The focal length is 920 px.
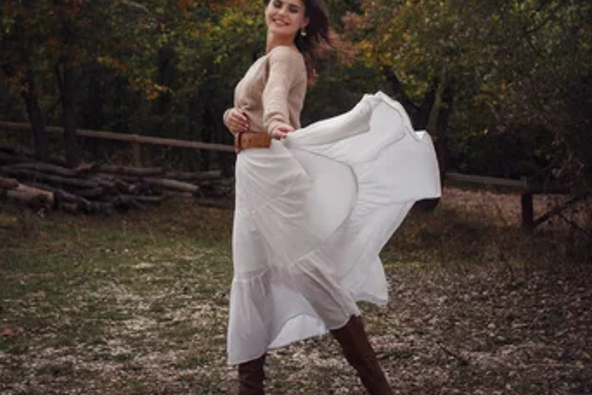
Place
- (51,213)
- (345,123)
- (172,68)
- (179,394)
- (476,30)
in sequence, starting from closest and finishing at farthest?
1. (345,123)
2. (179,394)
3. (476,30)
4. (51,213)
5. (172,68)

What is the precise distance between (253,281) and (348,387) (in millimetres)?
1146

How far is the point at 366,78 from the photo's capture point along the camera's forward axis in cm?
2160

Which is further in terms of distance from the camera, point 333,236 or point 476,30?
point 476,30

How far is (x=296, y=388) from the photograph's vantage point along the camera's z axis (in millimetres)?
5371

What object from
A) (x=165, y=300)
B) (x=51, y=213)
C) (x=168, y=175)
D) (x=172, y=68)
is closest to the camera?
(x=165, y=300)

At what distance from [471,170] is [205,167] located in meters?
7.47

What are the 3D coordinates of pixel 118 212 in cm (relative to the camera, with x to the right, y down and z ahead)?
(-279, 23, 1453)

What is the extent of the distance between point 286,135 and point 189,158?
50.4 feet

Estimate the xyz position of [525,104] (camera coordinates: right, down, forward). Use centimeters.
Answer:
(248, -100, 993)

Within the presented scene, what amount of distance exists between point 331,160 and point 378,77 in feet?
54.6

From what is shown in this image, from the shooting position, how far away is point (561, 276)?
8.64m

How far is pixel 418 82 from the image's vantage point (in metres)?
17.1

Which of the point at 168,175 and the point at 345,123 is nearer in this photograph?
the point at 345,123

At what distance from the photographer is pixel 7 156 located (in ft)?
52.4

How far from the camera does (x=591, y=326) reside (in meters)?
6.87

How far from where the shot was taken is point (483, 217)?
53.3ft

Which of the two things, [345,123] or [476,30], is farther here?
[476,30]

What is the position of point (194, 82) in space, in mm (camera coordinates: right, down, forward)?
(-2401, -2730, 21771)

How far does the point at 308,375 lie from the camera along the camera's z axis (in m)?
5.68

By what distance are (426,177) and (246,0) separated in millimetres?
12912

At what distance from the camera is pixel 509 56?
9883 mm

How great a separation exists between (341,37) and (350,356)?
1166 centimetres
